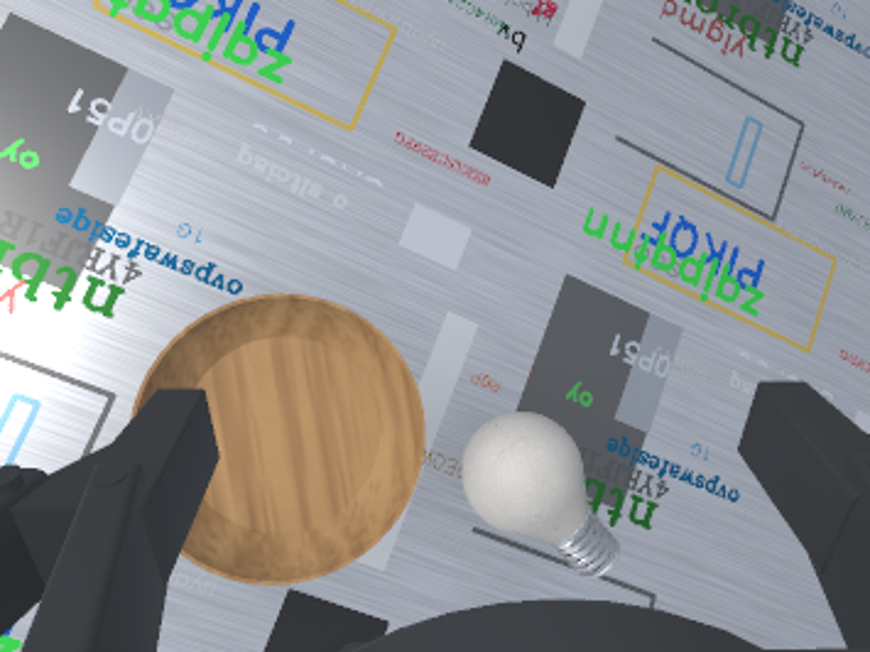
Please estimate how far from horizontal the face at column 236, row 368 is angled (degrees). 0
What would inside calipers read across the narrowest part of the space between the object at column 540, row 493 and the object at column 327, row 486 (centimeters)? 1.3
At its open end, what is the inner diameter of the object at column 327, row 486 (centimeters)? 8.2
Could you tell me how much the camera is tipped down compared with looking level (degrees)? 76
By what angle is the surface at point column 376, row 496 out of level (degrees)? 41
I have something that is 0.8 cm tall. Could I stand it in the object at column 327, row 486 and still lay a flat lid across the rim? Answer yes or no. Yes
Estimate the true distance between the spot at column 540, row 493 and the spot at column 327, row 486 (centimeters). 6.6
